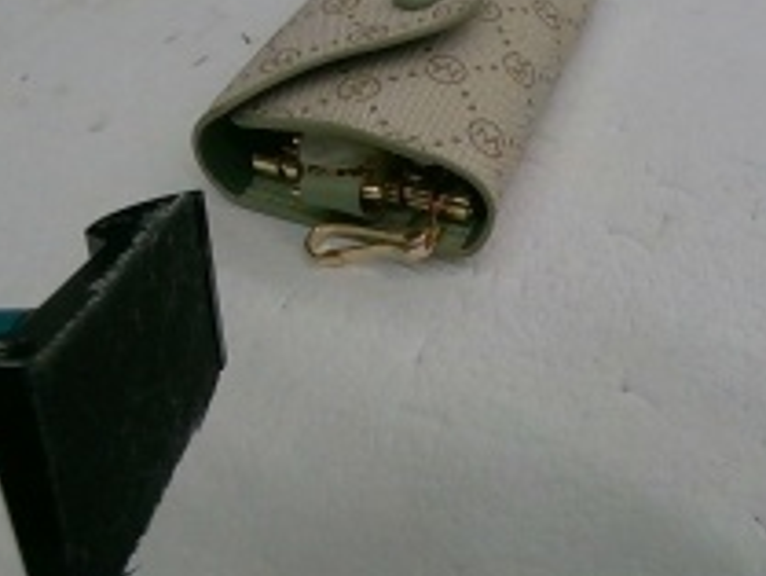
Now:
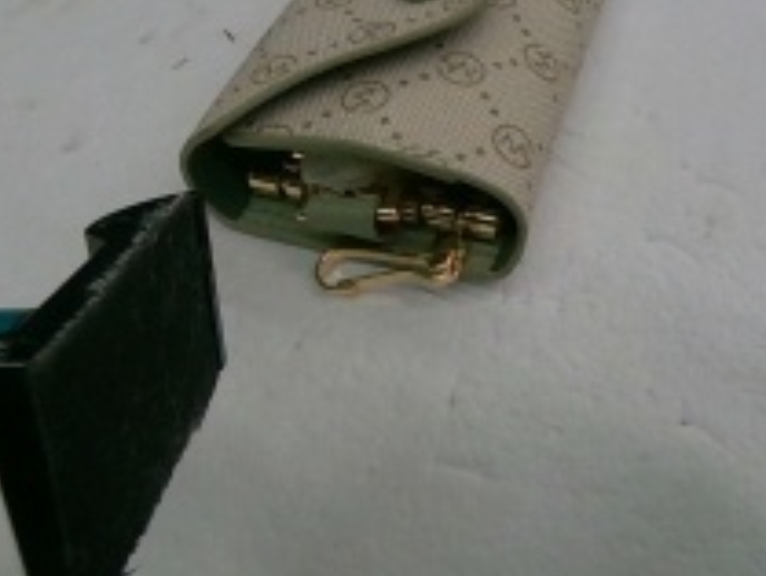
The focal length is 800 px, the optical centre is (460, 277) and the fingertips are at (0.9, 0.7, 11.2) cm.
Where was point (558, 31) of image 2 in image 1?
[538, 43]
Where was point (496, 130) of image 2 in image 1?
[472, 123]
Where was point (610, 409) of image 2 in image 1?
[558, 371]
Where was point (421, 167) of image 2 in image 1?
[402, 150]
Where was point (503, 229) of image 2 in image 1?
[475, 212]
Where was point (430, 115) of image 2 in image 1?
[415, 107]
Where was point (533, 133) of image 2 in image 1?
[506, 128]
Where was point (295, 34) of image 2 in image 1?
[301, 33]
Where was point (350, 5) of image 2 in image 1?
[351, 11]
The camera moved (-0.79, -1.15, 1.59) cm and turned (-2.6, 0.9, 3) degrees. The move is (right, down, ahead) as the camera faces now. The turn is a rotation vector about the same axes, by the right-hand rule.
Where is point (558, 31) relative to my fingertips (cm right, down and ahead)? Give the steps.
In image 1: (538, 43)
Lens distortion: small
Corrected for the turn = (538, 43) rotated by (2.6, -0.9, -3) degrees = (513, 0)
Parallax in x = 513 - 558 = -45 px
Pixels from centre = 513 - 460 = 53 px
Depth = (focal length · move right - pixels from centre · move ahead) / parallax = (800 · (-0.79) - 53 · 1.59) / (-45) = (-632 - 84.27) / (-45) = -716.27 / (-45) = 15.9 cm
Right of the camera = (x - centre x) · depth / focal length = (558 - 460) · 15.9 / 800 = 1.9 cm
Down from the camera = (y - centre y) · depth / focal length = (31 - 277) · 15.9 / 800 = -4.9 cm
Offset = (right, down, depth) - fingertips = (1.9, -4.9, 15.9) - (0.9, 0.7, 11.2) = (1.0, -5.6, 4.7) cm
Between the fingers? no
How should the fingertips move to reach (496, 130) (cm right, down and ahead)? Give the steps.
In image 1: (472, 123)
Lens distortion: small
Corrected for the turn = (472, 123) rotated by (2.6, -0.9, -3) degrees = (450, 85)
Parallax in x = 450 - 496 = -46 px
Pixels from centre = 450 - 460 = -10 px
Depth = (focal length · move right - pixels from centre · move ahead) / parallax = (800 · (-0.79) - (-10) · 1.59) / (-46) = (-632 - (-15.9)) / (-46) = -616.1 / (-46) = 13.4 cm
Right of the camera = (x - centre x) · depth / focal length = (496 - 460) · 13.4 / 800 = 0.6 cm
Down from the camera = (y - centre y) · depth / focal length = (130 - 277) · 13.4 / 800 = -2.5 cm
Offset = (right, down, depth) - fingertips = (0.6, -2.5, 13.4) - (0.9, 0.7, 11.2) = (-0.3, -3.2, 2.2) cm
Between the fingers? no
